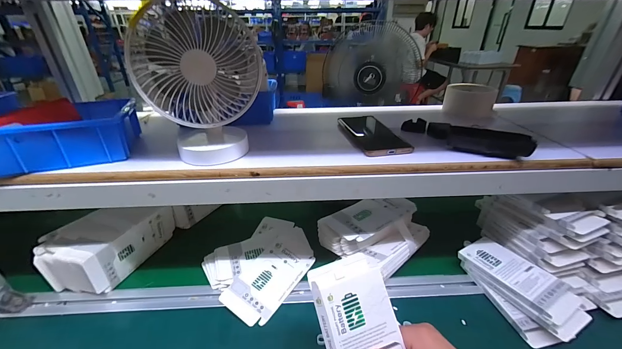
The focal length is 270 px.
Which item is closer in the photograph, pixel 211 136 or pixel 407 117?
pixel 211 136

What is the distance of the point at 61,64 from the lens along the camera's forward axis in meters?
0.56

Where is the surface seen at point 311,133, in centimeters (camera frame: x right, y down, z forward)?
(0.1, -8.2, 54.3)

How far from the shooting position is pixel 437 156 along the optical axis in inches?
17.25

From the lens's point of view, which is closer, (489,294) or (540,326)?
(540,326)

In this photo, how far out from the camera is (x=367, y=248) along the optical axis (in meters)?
0.48

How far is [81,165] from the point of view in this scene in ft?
1.22

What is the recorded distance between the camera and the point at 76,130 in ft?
1.15

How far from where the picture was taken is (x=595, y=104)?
0.62 m

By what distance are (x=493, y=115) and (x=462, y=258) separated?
0.979 feet

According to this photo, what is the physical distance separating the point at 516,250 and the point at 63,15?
0.99 metres

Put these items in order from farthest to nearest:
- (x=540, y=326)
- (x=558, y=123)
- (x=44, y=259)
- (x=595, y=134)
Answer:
(x=558, y=123) → (x=595, y=134) → (x=44, y=259) → (x=540, y=326)

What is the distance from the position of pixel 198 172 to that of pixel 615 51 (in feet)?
2.90

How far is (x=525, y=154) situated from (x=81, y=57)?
86.3cm

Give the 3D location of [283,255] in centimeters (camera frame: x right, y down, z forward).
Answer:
(-5.2, 15.3, 51.1)

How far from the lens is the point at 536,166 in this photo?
0.38 m

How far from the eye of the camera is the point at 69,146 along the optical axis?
0.35m

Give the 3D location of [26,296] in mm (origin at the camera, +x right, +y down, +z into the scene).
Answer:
(-473, 204, 448)

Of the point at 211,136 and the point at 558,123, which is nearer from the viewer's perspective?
the point at 211,136

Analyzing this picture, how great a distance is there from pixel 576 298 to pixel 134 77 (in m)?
0.69

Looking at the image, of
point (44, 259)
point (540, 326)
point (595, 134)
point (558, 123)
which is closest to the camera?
point (540, 326)

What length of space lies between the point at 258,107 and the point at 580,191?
550mm

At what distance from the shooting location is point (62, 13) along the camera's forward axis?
1.794 ft
